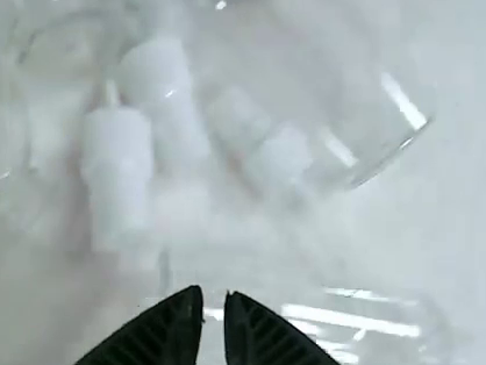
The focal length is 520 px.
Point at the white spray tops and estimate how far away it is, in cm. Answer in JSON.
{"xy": [118, 176], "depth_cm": 17.2}
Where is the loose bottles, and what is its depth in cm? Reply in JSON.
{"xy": [372, 344], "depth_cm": 20.7}
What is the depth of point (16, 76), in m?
0.188
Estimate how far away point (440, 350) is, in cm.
21.7
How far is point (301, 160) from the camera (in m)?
0.219
